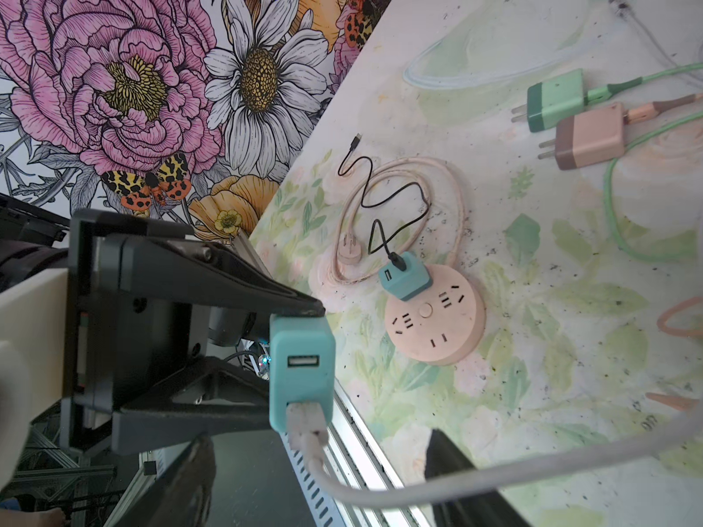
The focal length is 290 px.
Which is the closer of the round strip and the pink charger at 590,136 to the gripper's fingertips? -> the round strip
Compared to the green charger at 554,98, is the round strip down or up on screen? -> down
Which direction, right or left, would a robot push the black lead to get it to the green charger at 554,98? -> right
When the round strip is moved to the black lead, is the motion up or down in the image? -> up
in terms of distance from the camera, is the pink charger at 590,136 farther or closer than the black lead? -> closer
